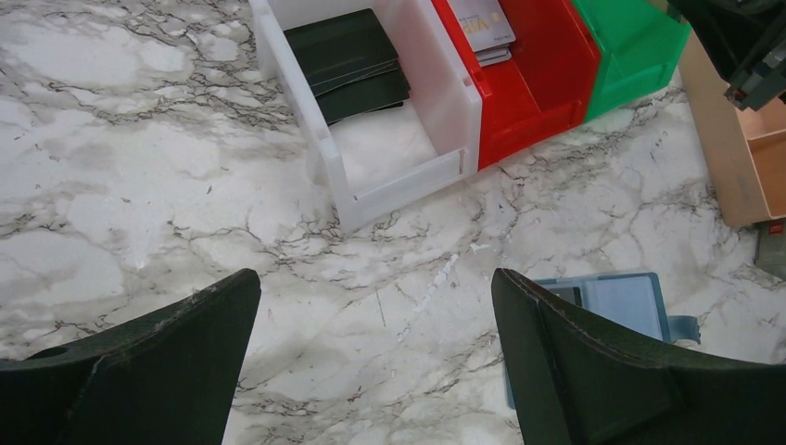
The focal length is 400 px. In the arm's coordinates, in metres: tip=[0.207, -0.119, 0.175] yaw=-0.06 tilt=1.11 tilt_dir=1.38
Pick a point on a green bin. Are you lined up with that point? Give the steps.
Green bin: at (640, 37)
Going straight down, the gripper lands at: (331, 298)
Offset right in the picture ≈ 0.285 m
Offset up in the picture ≈ 0.251 m
Picture right, in the arm's axes = (cos(yaw), sin(yaw)) = (cos(-0.06), sin(-0.06)) = (0.998, -0.060)
Picture up, in the arm's axes = (-sin(yaw), cos(yaw)) = (0.060, 0.998)
Move = offset right * picture right + offset up * picture up = 0.285 * (0.998, -0.060) + 0.251 * (0.060, 0.998) = (0.299, 0.233) m
New position = tip + move = (0.207, -0.119) + (0.299, 0.233) = (0.506, 0.114) m
Length of the move = sqrt(0.299^2 + 0.233^2) = 0.379 m
Lined up (within 0.02 m)? 0.379 >= 0.02, so no
